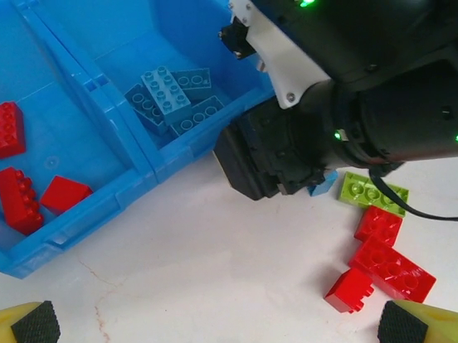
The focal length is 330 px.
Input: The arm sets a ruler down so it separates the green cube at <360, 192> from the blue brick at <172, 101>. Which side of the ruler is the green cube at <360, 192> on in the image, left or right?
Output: right
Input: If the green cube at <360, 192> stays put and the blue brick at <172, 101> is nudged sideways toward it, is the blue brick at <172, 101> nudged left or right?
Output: right
